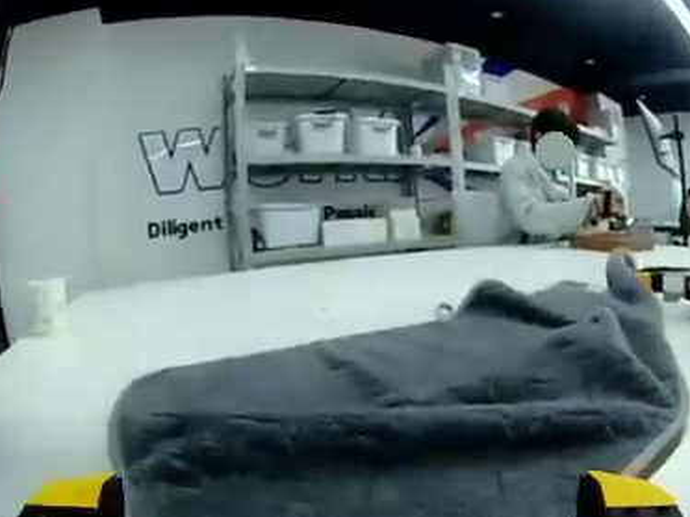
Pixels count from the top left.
Q: Judging by depth only, is the surface at [73, 104] nearer to the viewer than the surface at [364, 184]? Return a boolean.
A: true
Q: From this vantage point, how far off is the surface at [564, 100]?
A: ~4.34 meters
Q: checking depth order, the surface at [370, 345] or the surface at [119, 247] nearer the camera?
A: the surface at [370, 345]
